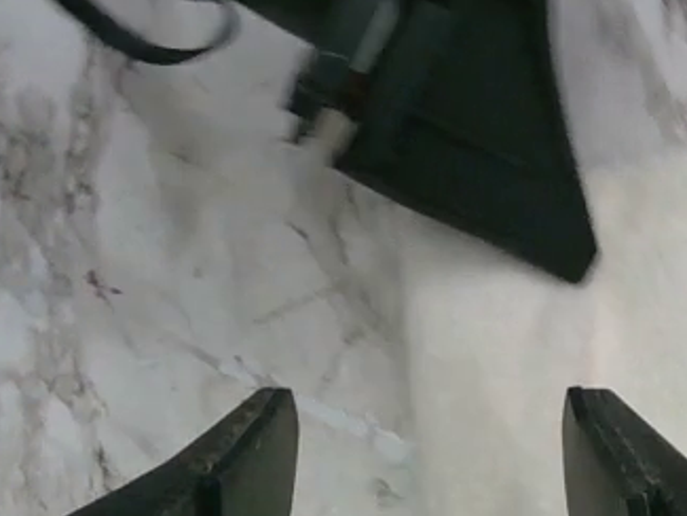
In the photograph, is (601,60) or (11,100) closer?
(601,60)

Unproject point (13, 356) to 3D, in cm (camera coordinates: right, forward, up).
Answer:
(-10.5, 31.2, -3.2)

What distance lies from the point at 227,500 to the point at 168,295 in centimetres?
20.8

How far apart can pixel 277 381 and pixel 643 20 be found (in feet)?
0.576

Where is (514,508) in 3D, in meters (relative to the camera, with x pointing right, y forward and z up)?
(0.050, 0.260, -0.073)

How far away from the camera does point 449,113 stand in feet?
0.778

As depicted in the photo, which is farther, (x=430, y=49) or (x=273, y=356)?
(x=273, y=356)

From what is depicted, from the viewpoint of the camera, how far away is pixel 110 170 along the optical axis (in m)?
0.332

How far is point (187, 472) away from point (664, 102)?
241 mm

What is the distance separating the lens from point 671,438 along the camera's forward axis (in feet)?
0.843

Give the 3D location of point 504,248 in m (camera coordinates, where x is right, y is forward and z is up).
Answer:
(0.046, 0.258, 0.003)

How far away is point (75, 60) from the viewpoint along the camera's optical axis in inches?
13.90

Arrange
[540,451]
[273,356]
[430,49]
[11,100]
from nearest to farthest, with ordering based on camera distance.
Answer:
[430,49] < [540,451] < [273,356] < [11,100]

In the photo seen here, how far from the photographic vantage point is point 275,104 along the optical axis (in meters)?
0.328

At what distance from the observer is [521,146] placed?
0.804 feet

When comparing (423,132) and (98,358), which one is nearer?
(423,132)

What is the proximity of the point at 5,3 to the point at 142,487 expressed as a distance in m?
0.310

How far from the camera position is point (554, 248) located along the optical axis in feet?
0.846

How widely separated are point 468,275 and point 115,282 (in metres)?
0.117

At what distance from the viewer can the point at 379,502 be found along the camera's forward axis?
10.58 inches

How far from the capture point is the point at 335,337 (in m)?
0.291

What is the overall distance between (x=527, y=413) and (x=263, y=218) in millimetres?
109

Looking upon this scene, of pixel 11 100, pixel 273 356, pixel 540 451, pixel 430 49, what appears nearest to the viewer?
pixel 430 49
